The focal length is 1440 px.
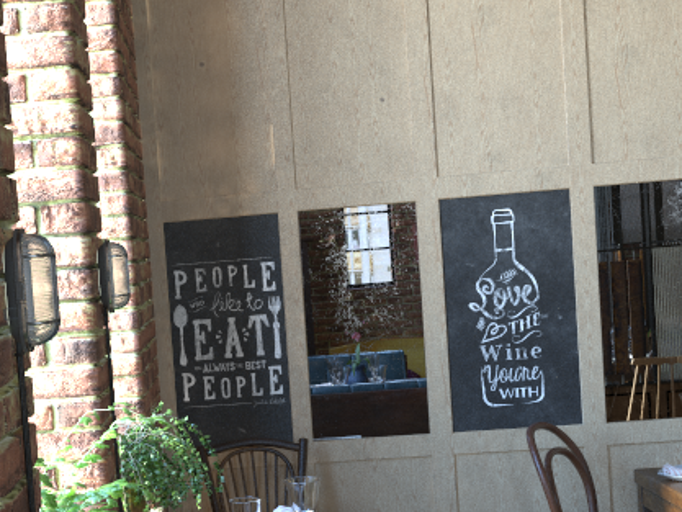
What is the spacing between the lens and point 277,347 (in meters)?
4.85

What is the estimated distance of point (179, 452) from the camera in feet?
11.5

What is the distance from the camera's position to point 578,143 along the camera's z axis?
4.91 meters

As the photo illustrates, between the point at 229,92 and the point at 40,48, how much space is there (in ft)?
6.73

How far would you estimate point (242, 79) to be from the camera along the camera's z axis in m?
4.84

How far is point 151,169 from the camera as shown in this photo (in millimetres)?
4813

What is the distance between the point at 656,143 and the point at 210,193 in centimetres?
143

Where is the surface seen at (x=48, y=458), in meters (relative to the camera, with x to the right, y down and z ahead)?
(-0.57, 0.40, 2.80)

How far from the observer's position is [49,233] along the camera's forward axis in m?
2.81

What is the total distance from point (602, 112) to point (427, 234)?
667mm

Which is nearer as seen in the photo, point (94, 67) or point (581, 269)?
point (94, 67)

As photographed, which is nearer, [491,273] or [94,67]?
[94,67]

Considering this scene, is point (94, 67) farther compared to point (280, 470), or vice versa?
point (280, 470)

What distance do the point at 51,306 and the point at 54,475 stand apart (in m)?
1.15

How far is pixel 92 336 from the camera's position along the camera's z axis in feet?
9.24

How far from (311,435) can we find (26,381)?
3043mm

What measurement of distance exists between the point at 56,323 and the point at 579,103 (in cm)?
340

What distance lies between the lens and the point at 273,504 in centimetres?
485

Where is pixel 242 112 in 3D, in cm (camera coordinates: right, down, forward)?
(-33, -48, 484)

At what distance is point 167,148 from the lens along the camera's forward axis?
190 inches

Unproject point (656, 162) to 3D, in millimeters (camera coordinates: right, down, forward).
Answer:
(981, -289, 4930)
